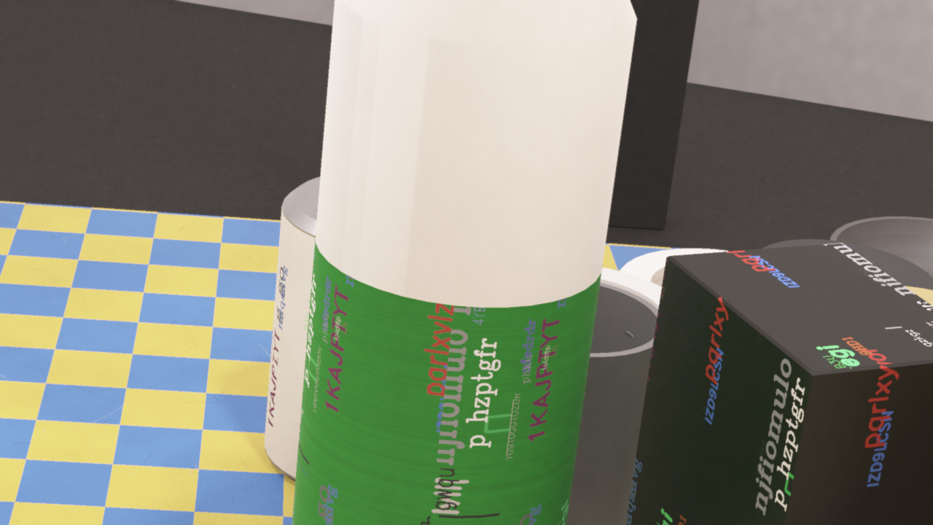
how far away is point (640, 77) from the camera in this shot
(in centimetres) Number only. 341
Please determine whether point (323, 99) is closer to the camera than point (371, 431). no
In three-dimensional space, how far apart are point (371, 431) and point (180, 176)? (in centimetres) Number only. 296
Check if point (643, 362) is closer to camera than point (754, 15). yes
Give me the depth of point (450, 374). (in centimetres) Number only. 59
